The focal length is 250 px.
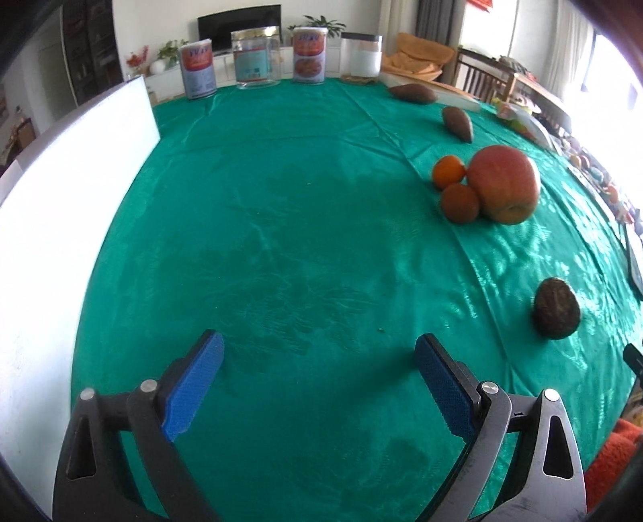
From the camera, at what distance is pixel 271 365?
0.355ft

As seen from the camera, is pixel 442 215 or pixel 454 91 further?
pixel 454 91

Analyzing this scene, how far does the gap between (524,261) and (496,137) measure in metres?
0.31

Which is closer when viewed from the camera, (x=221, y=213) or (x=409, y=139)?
(x=221, y=213)

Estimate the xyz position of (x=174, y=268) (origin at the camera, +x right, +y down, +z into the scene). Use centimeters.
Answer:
(-9.0, 0.2, 13.6)

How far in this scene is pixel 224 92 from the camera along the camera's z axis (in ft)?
1.17

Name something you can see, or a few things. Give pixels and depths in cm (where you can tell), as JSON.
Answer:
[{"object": "green tablecloth", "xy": [281, 241], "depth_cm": 15.0}, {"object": "dark brown fruit", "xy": [557, 307]}, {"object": "box", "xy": [60, 193]}, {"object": "big red apple", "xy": [504, 183], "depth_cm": 13.2}]

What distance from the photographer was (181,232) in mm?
153

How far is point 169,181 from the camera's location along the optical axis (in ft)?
0.62

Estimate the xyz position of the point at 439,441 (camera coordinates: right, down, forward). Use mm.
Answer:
(57, 83, 85)

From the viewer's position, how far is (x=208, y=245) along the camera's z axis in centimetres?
14.7

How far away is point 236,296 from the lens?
128 millimetres

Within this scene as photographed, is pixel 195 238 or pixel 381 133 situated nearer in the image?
pixel 195 238

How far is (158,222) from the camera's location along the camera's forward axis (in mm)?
159

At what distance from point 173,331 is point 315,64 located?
1.525 ft

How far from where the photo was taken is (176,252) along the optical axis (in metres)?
0.14

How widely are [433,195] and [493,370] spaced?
14.2cm

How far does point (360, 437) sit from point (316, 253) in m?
0.10
